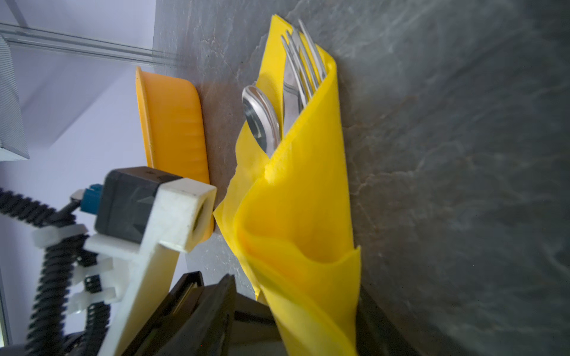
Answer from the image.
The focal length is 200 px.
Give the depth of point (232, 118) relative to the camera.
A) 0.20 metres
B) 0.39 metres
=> A)
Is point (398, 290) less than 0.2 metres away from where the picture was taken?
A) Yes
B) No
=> A)
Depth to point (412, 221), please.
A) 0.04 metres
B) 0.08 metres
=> B)
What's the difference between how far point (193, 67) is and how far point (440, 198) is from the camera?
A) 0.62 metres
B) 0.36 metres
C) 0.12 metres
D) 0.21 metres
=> D)
